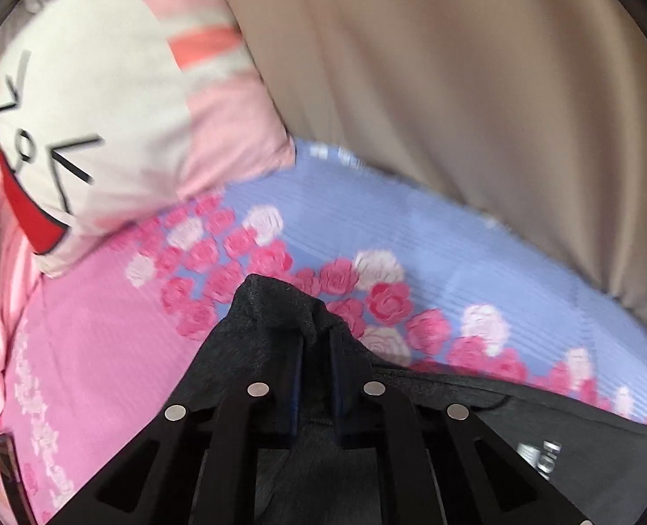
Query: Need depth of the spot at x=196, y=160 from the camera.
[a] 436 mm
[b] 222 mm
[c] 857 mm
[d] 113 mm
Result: b
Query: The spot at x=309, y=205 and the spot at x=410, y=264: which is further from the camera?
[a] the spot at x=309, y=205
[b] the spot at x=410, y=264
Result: a
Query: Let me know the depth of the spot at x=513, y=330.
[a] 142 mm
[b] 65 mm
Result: a
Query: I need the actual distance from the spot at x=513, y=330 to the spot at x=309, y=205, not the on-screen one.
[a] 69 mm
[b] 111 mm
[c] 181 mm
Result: c
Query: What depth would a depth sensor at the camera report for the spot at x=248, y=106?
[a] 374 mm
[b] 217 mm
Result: b
